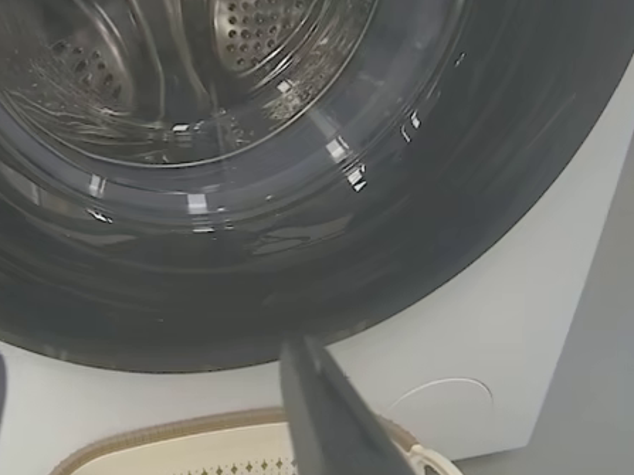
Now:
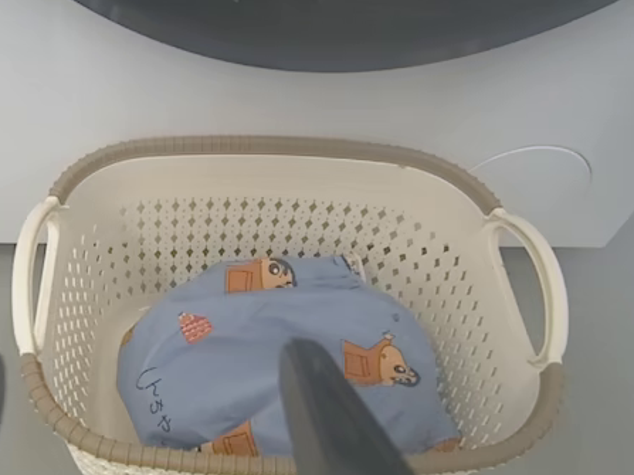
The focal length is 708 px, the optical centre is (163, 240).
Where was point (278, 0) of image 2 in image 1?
[193, 320]
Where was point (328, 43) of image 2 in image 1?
[238, 343]
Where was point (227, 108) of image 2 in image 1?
[173, 398]
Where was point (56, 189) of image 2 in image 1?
out of view
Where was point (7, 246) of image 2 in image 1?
out of view
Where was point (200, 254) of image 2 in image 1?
out of view
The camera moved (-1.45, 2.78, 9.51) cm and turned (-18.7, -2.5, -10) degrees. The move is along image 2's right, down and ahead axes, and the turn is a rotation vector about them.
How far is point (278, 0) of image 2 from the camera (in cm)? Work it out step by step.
Match in image 1: (193, 320)
Lens distortion: small
Corrected for the turn = (193, 320) rotated by (18.7, 2.5, 10) degrees = (231, 94)
Shift in y = 94 - 0 = 94 px
Pixels from centre = 94 - 240 = -146 px
Depth = (focal length · move down - pixels from centre · move ahead) / shift = (708 · 2.78 - (-146) · 9.51) / 94 = (1968.24 - (-1388.46)) / 94 = 3356.7 / 94 = 35.7 cm
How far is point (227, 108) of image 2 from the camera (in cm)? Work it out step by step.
Match in image 1: (173, 398)
Lens distortion: small
Corrected for the turn = (173, 398) rotated by (18.7, 2.5, 10) degrees = (197, 167)
Shift in y = 167 - 108 = 59 px
Pixels from centre = 167 - 240 = -73 px
Depth = (focal length · move down - pixels from centre · move ahead) / shift = (708 · 2.78 - (-73) · 9.51) / 59 = (1968.24 - (-694.23)) / 59 = 2662.47 / 59 = 45.1 cm
